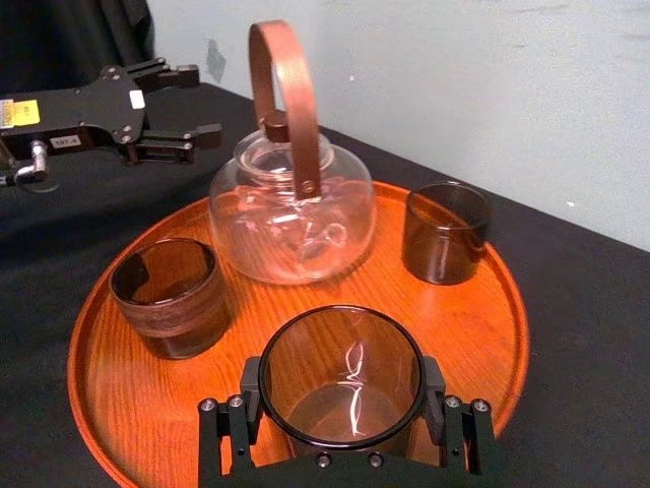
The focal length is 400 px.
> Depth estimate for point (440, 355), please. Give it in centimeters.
27.3 cm
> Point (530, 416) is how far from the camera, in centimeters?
24.1 cm
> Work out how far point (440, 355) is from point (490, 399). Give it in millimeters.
41 mm
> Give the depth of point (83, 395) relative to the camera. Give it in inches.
10.1 in
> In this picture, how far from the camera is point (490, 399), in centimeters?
24.6 cm
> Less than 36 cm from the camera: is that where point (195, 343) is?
Yep
